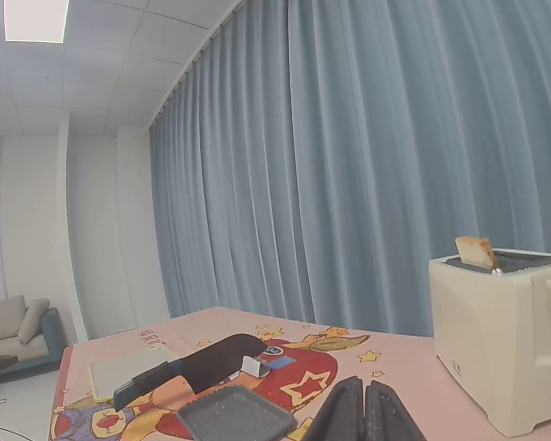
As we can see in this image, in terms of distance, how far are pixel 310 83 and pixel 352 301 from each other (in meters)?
1.090

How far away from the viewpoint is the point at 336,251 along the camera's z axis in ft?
4.146

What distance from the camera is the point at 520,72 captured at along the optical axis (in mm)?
579

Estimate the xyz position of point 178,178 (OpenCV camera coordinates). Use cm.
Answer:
(-102.2, -43.7, 295.6)

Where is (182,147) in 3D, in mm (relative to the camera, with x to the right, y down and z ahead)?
(-953, -720, 2834)

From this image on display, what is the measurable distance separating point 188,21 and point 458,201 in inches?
99.76

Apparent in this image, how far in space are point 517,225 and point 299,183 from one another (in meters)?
0.977

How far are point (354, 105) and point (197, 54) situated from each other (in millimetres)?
2099

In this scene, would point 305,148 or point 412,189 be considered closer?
point 412,189

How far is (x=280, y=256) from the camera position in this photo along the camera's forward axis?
1.565m

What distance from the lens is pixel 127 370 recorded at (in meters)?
0.545

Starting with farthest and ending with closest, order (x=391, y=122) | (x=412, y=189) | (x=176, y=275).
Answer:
1. (x=176, y=275)
2. (x=391, y=122)
3. (x=412, y=189)

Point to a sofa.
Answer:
[3,320]

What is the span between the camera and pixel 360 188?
116.7cm

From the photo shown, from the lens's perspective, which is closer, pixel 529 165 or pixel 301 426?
pixel 301 426

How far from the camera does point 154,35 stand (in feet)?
7.400

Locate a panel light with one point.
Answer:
(34, 17)

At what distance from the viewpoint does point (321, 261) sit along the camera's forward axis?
1305 mm

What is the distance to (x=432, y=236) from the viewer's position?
856mm
